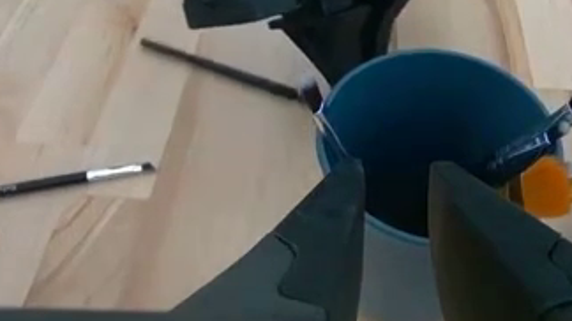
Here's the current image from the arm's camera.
gripper has to go right for the blue cup near (428, 106)? Answer: Yes
Tell me the along-axis distance from the gripper's tips to the blue cup near (428, 106). Report lengths in cm. A rough figure will do. Number only. Answer: 13
